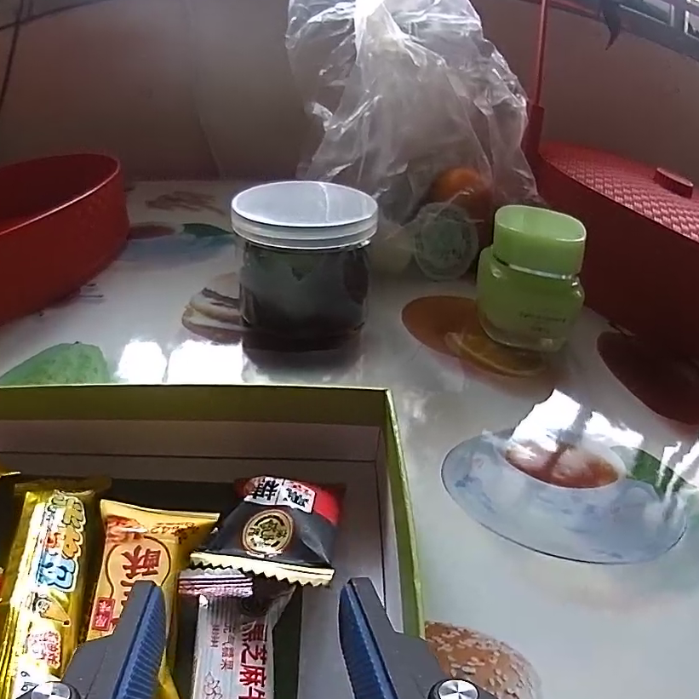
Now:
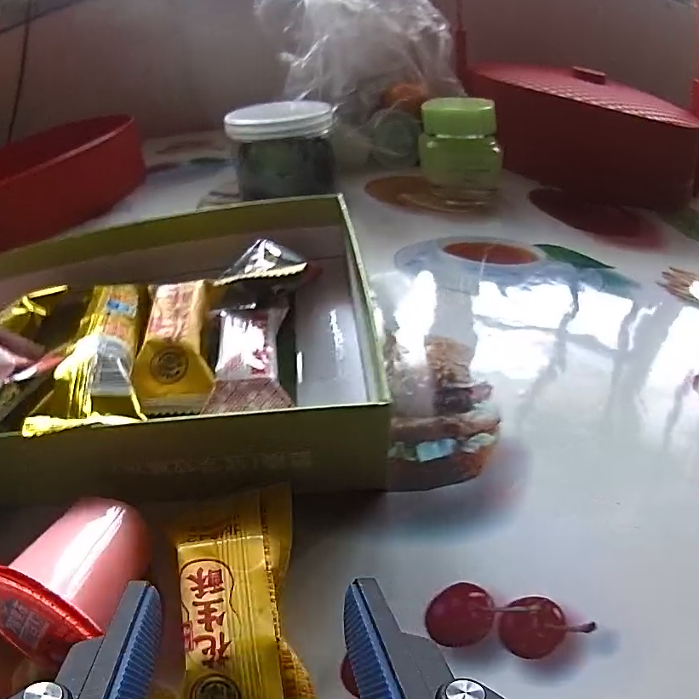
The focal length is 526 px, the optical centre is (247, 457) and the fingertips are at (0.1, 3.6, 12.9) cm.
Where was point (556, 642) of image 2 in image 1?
out of view
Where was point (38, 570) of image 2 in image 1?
out of view
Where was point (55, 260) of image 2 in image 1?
out of view
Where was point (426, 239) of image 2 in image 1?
[482, 432]
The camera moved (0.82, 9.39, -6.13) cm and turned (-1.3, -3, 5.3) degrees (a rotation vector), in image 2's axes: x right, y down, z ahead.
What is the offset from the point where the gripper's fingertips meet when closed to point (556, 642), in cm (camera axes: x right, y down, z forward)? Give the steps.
Match in image 1: out of view, so can't triangulate
Depth by eye: about 11.5 cm
Right of the camera: about 8.1 cm
Down from the camera: about 4.9 cm
From the fingertips = (right, down, depth) - fingertips = (8.1, 4.9, 11.5) - (0.1, 3.6, 12.9) = (8.0, 1.3, -1.4) cm
Between the fingers? no
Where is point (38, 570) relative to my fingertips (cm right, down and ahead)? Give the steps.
Match in image 1: out of view, so can't triangulate
Depth by eye: about 11.7 cm
Right of the camera: about -5.0 cm
Down from the camera: about 2.7 cm
From the fingertips = (right, down, depth) - fingertips = (-5.0, 2.7, 11.7) - (0.1, 3.6, 12.9) = (-5.1, -0.9, -1.2) cm
Between the fingers? no
